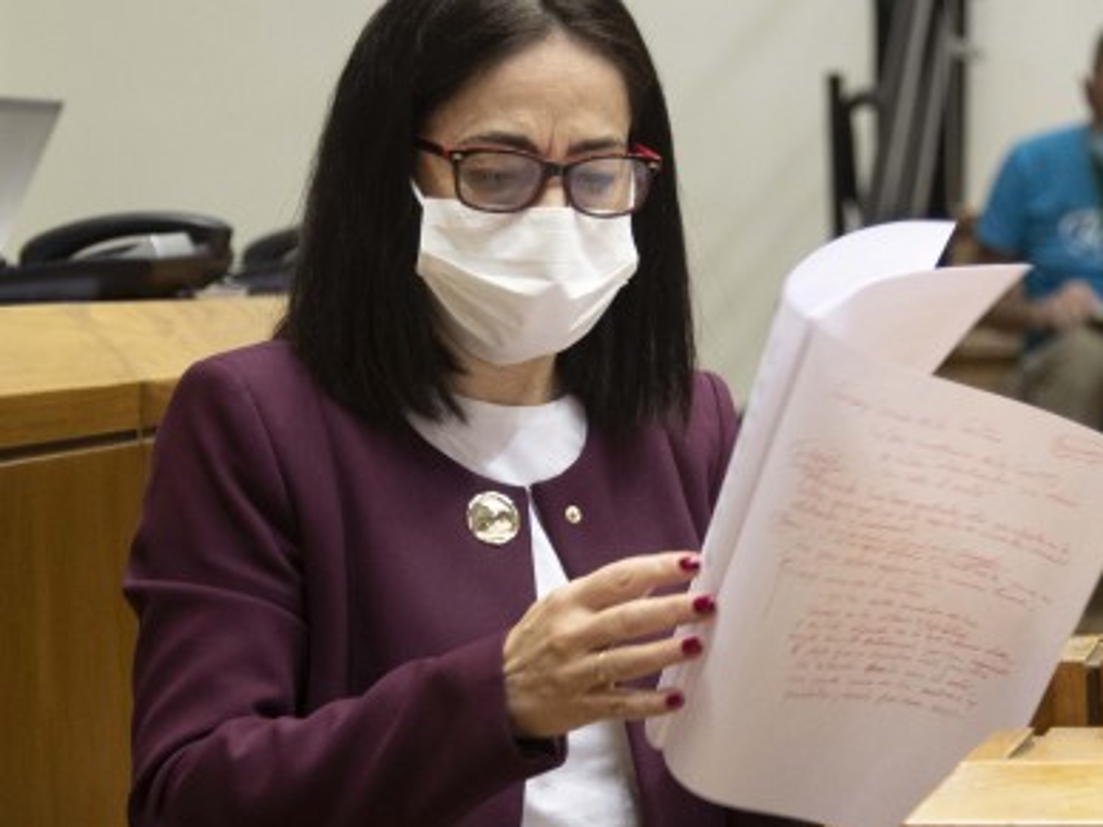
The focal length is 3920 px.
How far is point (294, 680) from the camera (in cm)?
224.7
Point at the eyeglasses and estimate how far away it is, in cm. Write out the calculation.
Location: (533, 174)
Opposite edges: (416, 146), (649, 183)
Apparent size = sqrt((649 - 416)^2 + (183 - 146)^2) = 236 px
Physical size: about 13.9 cm
Depth = focal length * physical size / apparent size = 3920 * 13.9 / 236 = 230.9 cm
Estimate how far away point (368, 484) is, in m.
2.30
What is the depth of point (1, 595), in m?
2.67
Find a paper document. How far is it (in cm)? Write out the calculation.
Location: (882, 547)
Opposite edges: (820, 819), (950, 228)
Apparent size = sqrt((950 - 820)^2 + (819 - 228)^2) = 605 px
Physical size: about 33.1 cm
Depth = focal length * physical size / apparent size = 3920 * 33.1 / 605 = 214.5 cm
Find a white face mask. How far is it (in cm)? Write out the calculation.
Location: (521, 277)
Opposite edges: (416, 268), (632, 274)
Apparent size = sqrt((632 - 416)^2 + (274 - 268)^2) = 216 px
Physical size: about 12.8 cm
Depth = focal length * physical size / apparent size = 3920 * 12.8 / 216 = 232.3 cm
